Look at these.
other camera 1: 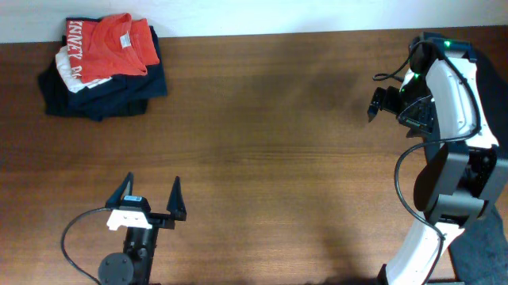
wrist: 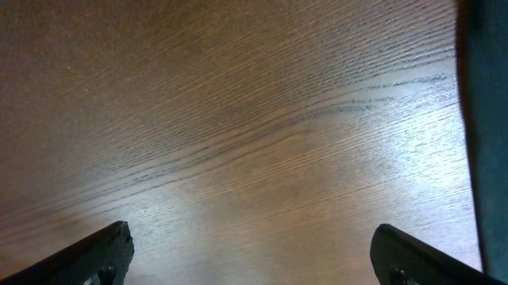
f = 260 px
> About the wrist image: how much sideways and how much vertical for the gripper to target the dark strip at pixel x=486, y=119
16.8 centimetres to the right and 1.0 centimetres up should do it.
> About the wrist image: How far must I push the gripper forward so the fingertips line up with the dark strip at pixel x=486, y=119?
Close to 10.4 centimetres.
